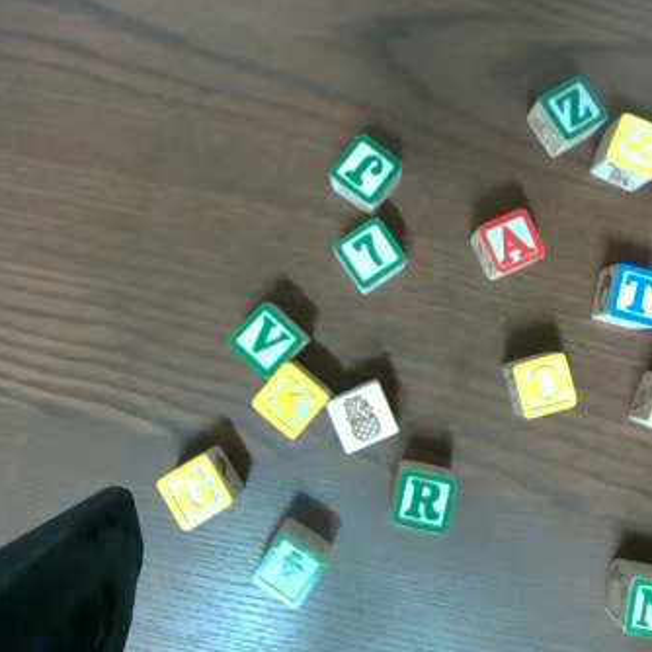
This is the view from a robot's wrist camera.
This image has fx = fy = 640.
Starting at the middle of the photo, does the path to the red-edged cube at (508, 244) head away from or towards the left border?
Away from.

Counting pixel rows from the top of the image, which of the yellow cube at (291, 399) or the red-edged cube at (508, 244) has the higher row index?
The yellow cube.

With x increasing rightward in the image, would sorting the list [the red-edged cube at (508, 244), the yellow cube at (291, 399)] by descending x leave it unchanged?
Yes.

